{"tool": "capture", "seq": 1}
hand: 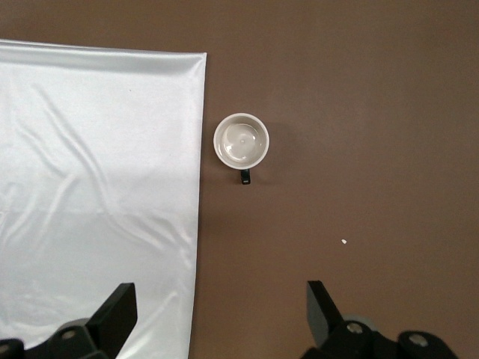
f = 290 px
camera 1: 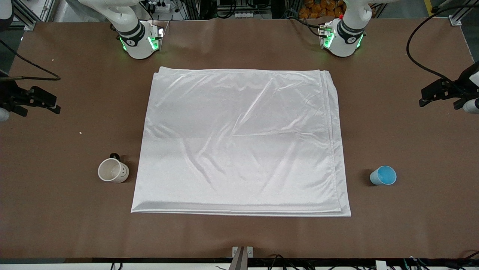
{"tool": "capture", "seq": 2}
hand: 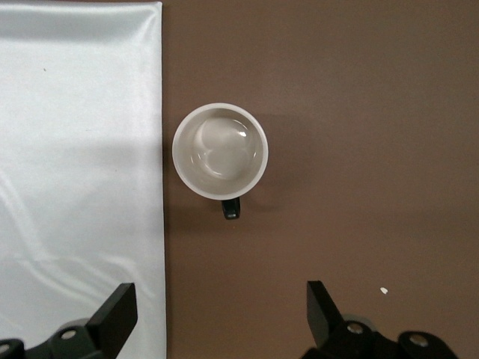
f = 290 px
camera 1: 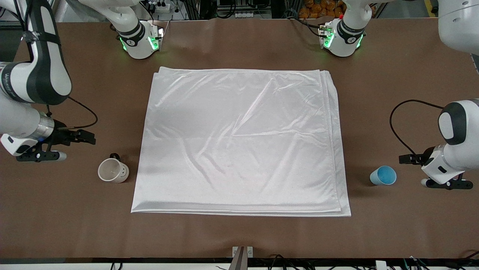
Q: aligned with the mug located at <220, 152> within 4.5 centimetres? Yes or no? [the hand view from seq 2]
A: No.
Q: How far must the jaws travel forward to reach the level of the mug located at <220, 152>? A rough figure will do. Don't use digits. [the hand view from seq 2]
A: Twenty-one centimetres.
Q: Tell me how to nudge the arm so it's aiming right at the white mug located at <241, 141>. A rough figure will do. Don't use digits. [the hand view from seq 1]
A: Right two centimetres and up nine centimetres.
